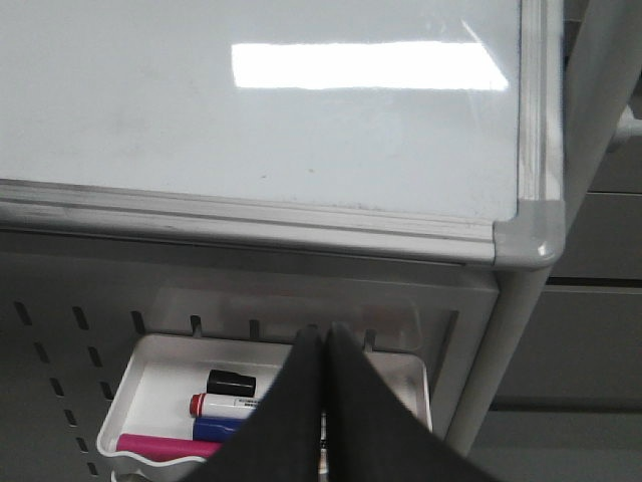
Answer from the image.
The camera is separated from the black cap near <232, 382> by 33.5 cm.
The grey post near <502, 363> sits 32.2 cm from the camera.
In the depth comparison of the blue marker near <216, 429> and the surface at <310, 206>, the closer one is the surface at <310, 206>.
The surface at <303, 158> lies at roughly 23.2 cm from the camera.
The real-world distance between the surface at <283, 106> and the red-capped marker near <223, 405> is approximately 19.9 cm.
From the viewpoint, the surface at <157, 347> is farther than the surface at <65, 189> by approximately 11.8 cm.
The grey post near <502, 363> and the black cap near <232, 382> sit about 18.0 cm from each other.
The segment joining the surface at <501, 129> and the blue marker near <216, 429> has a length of 24.1 cm.
